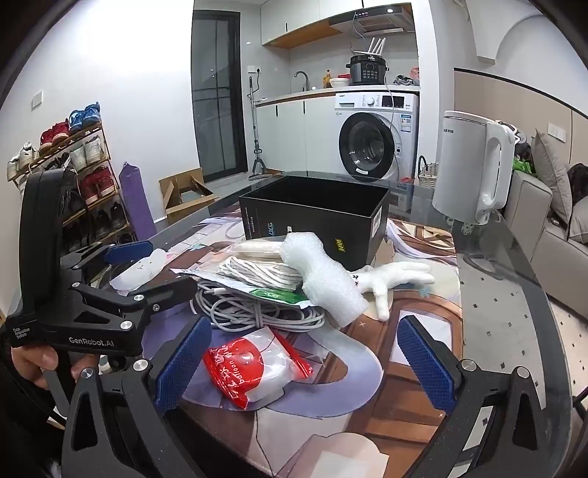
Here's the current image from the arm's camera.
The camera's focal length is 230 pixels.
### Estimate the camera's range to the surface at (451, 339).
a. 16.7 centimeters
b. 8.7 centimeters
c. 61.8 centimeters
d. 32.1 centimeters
a

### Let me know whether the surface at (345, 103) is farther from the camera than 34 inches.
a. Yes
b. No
a

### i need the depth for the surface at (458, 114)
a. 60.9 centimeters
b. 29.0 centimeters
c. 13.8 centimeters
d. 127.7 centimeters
b

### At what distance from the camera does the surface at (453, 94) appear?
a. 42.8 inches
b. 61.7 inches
a

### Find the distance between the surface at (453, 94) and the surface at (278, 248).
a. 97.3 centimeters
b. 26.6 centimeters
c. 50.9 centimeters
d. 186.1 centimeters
d

